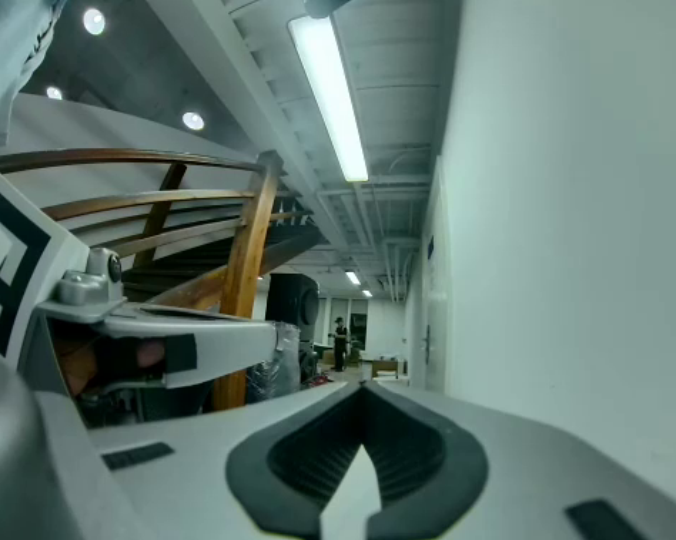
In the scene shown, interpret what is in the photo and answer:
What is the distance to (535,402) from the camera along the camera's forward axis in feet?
0.689

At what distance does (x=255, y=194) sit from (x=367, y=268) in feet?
4.460

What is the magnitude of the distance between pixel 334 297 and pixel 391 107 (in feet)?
5.804

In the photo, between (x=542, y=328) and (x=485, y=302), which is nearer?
(x=542, y=328)

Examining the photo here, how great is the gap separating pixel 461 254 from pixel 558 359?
467mm

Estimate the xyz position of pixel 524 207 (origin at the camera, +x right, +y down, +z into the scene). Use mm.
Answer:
(299, -106, 267)

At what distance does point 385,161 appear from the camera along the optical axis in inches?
50.88

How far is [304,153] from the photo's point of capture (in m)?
1.339

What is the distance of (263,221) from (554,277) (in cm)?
129.4

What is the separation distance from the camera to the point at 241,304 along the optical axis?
1043 millimetres

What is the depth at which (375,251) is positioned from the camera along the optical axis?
211.8 centimetres

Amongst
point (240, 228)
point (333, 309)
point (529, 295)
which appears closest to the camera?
point (529, 295)

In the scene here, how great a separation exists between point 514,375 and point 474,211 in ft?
1.321

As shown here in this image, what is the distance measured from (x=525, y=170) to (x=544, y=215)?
0.295 ft

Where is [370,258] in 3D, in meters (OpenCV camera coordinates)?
(0.330, -0.119, 2.199)

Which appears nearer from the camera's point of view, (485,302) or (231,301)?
(485,302)

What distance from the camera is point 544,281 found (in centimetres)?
22.5

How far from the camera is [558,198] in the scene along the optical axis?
186 mm

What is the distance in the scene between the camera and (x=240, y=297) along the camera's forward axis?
1.034 m

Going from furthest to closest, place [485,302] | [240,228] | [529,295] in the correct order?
[240,228] > [485,302] > [529,295]

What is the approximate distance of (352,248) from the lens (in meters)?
2.136

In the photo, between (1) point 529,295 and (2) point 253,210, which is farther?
(2) point 253,210

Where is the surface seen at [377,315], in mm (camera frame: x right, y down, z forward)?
(408, 482, 2199)
